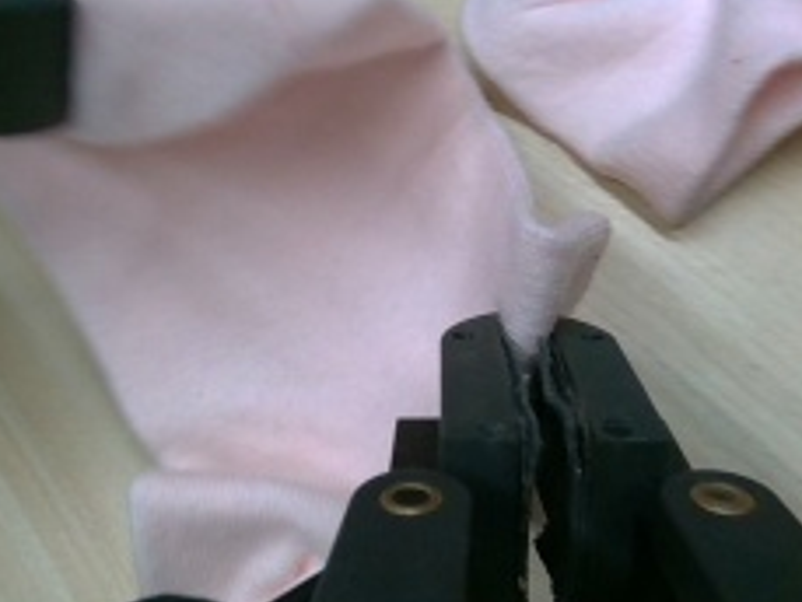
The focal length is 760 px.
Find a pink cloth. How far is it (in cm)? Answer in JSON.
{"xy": [271, 285], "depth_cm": 12.4}
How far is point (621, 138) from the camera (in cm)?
13.4
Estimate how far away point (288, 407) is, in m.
0.121
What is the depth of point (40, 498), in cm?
14.0
